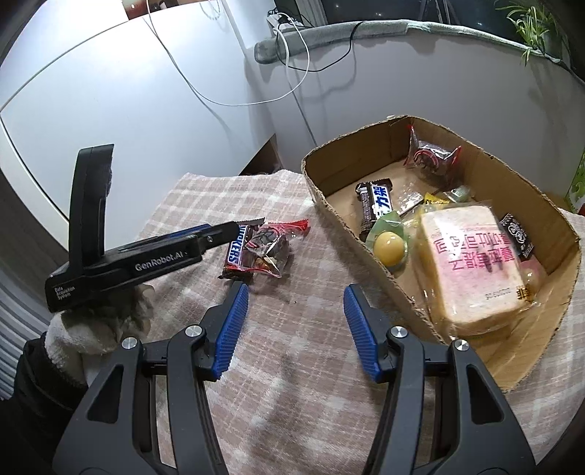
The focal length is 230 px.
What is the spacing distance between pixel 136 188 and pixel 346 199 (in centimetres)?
38.0

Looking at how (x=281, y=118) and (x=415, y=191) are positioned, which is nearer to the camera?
(x=415, y=191)

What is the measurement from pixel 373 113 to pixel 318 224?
0.47 metres

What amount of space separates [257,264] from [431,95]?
0.58 metres

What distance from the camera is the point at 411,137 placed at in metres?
0.22

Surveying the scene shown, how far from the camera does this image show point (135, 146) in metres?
0.33

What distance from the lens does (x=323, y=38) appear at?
411 mm

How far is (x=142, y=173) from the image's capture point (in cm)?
35.8

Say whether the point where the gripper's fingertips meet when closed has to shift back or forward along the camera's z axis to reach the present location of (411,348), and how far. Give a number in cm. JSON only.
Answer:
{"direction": "back", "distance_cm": 6.5}

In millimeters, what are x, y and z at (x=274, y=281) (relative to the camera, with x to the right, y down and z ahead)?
(-19, 49, 214)

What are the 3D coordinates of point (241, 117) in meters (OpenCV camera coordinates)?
(-0.149, -0.326, 0.577)

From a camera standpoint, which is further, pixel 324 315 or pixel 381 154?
pixel 381 154

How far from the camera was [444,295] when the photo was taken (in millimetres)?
120

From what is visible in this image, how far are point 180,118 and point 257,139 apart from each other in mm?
294

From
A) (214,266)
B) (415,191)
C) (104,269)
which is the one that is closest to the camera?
(104,269)

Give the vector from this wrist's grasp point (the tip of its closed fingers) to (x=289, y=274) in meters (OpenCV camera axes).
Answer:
(-0.006, 0.006, 0.085)

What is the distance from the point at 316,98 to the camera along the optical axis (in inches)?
22.53

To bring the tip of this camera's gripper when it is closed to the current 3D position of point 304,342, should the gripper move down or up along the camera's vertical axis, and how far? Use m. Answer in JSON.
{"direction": "down", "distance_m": 0.055}

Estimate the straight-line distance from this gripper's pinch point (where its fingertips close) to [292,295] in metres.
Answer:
0.07

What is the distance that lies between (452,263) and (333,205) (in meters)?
0.15

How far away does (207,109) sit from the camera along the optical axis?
0.47 m

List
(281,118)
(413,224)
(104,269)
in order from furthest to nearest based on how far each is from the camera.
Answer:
1. (281,118)
2. (413,224)
3. (104,269)

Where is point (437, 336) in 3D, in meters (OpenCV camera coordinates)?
(0.074, 0.055, 0.089)

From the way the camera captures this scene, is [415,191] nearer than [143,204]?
Yes

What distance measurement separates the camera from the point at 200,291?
0.757 feet

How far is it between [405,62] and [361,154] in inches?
15.54

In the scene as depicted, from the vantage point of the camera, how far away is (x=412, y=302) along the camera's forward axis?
0.342ft
